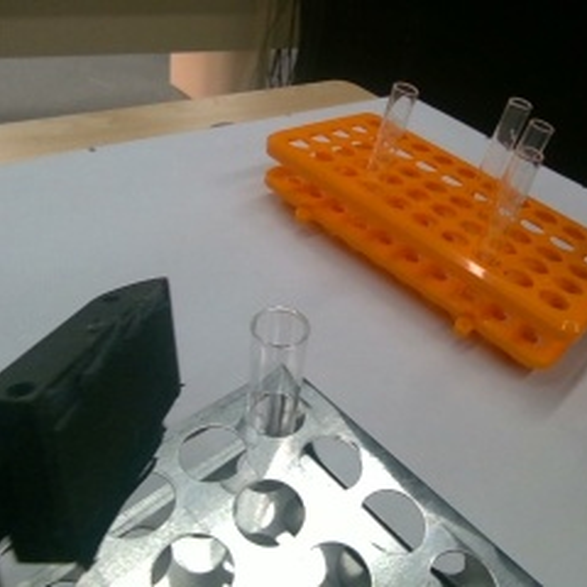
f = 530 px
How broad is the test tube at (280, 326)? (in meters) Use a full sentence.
From the image, the width of the test tube at (280, 326) is estimated at 0.014 m.

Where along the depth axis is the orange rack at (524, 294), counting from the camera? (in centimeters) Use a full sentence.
Seen from the camera, the orange rack at (524, 294) lies at a depth of 28.9 cm.

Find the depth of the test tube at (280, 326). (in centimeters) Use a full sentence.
Along the camera's viewing axis, the test tube at (280, 326) is 14.1 cm out.

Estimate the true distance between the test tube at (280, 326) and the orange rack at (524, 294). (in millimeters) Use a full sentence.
The real-world distance between the test tube at (280, 326) and the orange rack at (524, 294) is approximately 185 mm.

